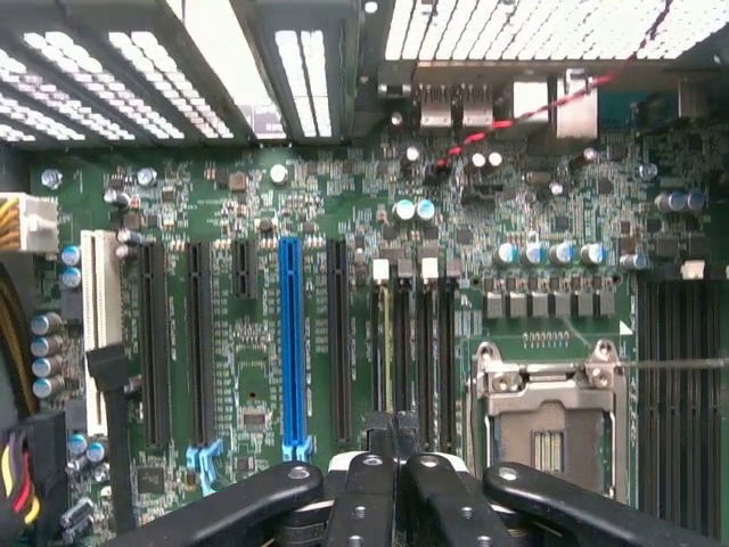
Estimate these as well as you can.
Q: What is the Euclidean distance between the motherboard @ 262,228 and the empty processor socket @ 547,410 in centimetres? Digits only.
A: 15.3
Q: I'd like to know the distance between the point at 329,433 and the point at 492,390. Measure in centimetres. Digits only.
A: 7.6
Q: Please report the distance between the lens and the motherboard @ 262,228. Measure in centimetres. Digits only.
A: 19.8
